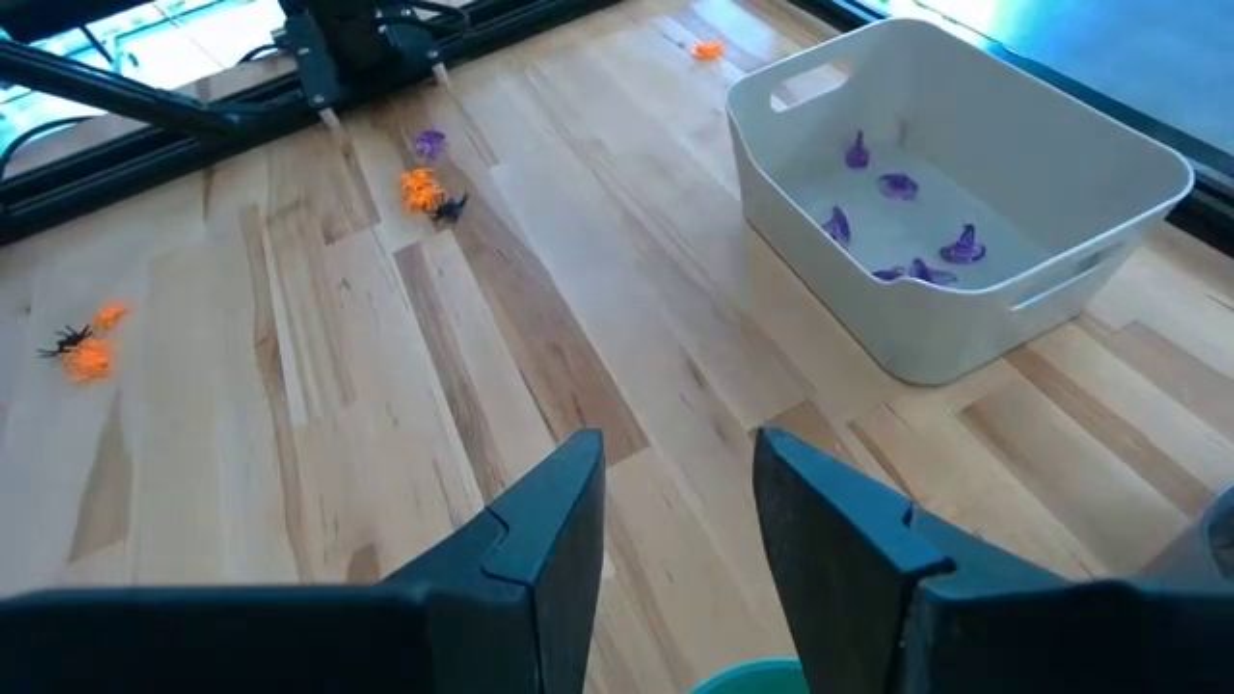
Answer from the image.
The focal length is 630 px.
Between the orange spider located at (708, 49) and the white bin, which is nearer the lens? Format: JSON
Answer: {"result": "white bin"}
What is the direct line distance between the black spider located at (70, 336) and the white bin located at (1034, 170)? [meters] Format: JSON
Answer: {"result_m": 0.630}
What would you say the width of the white bin is? [meters] Format: JSON
Answer: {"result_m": 0.204}
